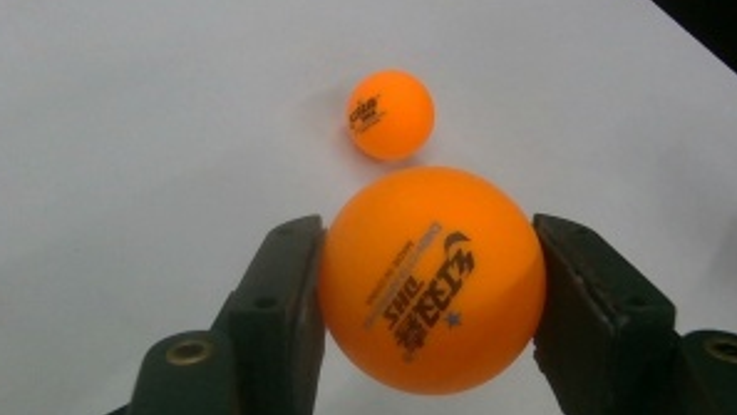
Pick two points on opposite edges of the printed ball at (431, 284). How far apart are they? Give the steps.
True size ≈ 3.4 cm
Edges: (431, 167), (431, 393)
Size in pixels = 393 - 167 = 226 px
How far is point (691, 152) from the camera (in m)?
0.361
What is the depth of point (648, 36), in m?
0.425
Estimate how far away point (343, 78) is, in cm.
27.5
